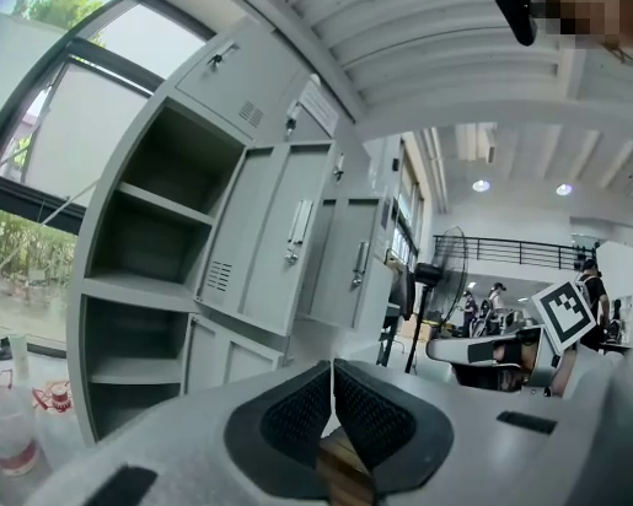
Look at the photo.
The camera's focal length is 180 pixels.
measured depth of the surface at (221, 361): 322 millimetres
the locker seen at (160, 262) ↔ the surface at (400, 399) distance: 860 millimetres
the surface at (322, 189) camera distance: 357 millimetres
